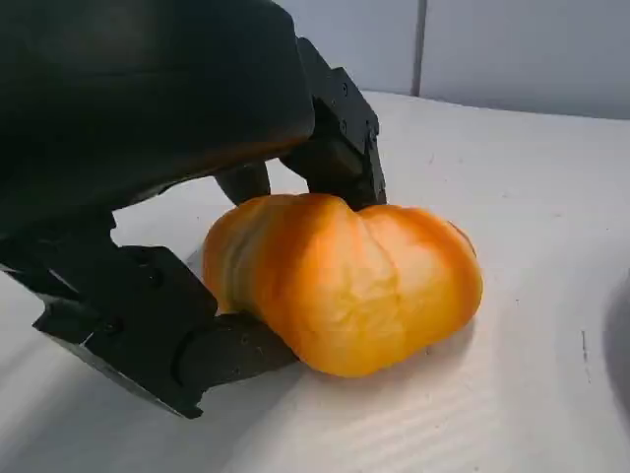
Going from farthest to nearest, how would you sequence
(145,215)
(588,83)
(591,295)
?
(588,83) > (145,215) > (591,295)

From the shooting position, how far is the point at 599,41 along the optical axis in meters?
0.34

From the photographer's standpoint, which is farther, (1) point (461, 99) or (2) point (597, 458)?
(1) point (461, 99)

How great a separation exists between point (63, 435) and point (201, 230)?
12.8 cm

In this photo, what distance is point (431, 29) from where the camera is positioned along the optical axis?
0.38 m

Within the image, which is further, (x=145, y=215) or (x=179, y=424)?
(x=145, y=215)

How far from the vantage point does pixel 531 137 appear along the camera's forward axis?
1.093ft

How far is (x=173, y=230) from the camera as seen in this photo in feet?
0.77

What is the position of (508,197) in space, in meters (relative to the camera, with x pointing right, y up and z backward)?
(0.123, 0.027, -0.252)

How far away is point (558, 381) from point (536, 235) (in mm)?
100

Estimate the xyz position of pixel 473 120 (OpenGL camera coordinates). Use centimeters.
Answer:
(14.7, 11.2, -36.9)

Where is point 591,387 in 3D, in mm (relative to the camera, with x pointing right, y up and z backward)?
(97, -54, -137)

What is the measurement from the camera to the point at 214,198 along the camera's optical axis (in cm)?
26.6

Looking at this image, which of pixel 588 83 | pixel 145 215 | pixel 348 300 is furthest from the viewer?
pixel 588 83

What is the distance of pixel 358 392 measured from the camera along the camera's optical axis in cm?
13.8

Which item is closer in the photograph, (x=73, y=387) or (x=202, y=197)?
(x=73, y=387)

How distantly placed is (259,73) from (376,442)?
113mm

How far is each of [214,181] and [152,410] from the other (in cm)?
18.4

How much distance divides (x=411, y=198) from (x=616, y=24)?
0.26m

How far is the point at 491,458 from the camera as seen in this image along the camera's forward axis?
11.7cm

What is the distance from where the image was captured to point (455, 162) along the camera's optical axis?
0.30 meters

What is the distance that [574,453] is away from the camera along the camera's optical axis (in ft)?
0.39
